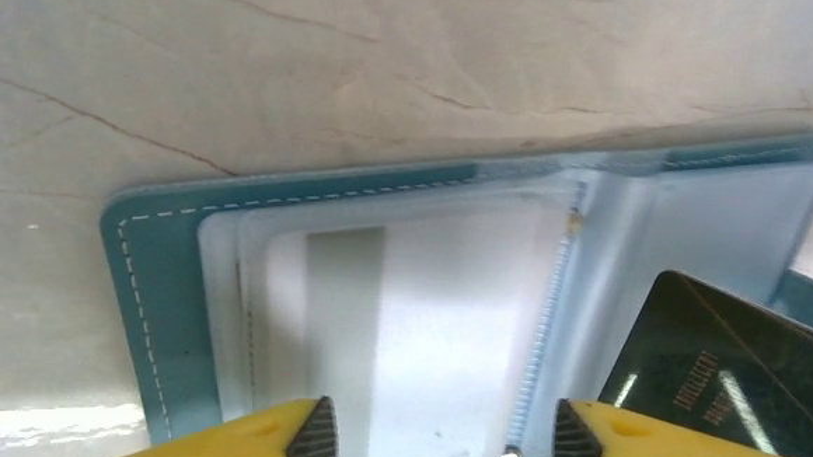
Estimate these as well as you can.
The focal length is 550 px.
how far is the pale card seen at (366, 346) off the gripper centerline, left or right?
left 14 millimeters
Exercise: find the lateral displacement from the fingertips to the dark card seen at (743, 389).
right 54 millimeters
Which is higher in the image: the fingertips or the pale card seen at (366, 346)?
the pale card seen at (366, 346)
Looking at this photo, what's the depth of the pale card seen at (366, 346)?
around 99 millimeters
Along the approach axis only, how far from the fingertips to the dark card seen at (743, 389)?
around 7 millimeters
